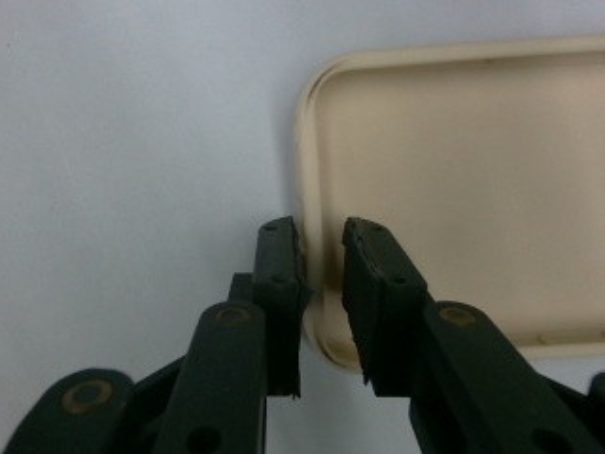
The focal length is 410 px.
How distant is the point at (492, 182) from the point at (33, 167)?
1) 12.1 cm
2) 24.5 cm
3) 49.8 cm
=> 1) 12.1 cm
How distant is the point at (566, 328) from the point at (284, 186)?
1) 4.4 cm
2) 2.2 cm
3) 9.0 cm
4) 1.1 cm
=> 3) 9.0 cm
How distant is the point at (114, 120) from the point at (241, 254)?
1) 4.7 cm
2) 0.5 cm
3) 1.1 cm
4) 2.3 cm
=> 1) 4.7 cm
Estimate how far from the lens the point at (284, 186) is.
1) 23.5 cm
2) 5.0 cm
3) 10.8 cm
=> 3) 10.8 cm
In this picture, how far from the camera is the point at (566, 328)?
1) 17.0 cm
2) 12.0 cm
=> 2) 12.0 cm
please estimate depth for the point at (241, 254)
1) 11.0 cm
2) 23.1 cm
=> 1) 11.0 cm
From the camera, how far is the point at (481, 284)?
1) 6.7 cm
2) 11.7 cm
=> 2) 11.7 cm
How far away from the viewer does the point at (114, 120) sit?
1) 15.6 cm
2) 10.2 cm
=> 2) 10.2 cm
